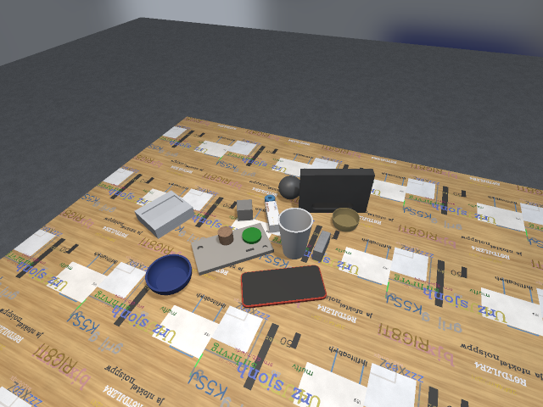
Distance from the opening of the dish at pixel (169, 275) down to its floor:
2.4 centimeters
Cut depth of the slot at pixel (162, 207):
0.4 centimeters
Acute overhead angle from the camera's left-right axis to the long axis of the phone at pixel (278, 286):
7 degrees
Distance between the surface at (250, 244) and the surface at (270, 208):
10.2 centimeters
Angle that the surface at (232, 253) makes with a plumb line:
90 degrees
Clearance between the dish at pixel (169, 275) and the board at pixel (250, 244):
1.2 centimeters
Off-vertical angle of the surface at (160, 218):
84 degrees
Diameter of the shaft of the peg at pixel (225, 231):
3.0 centimeters
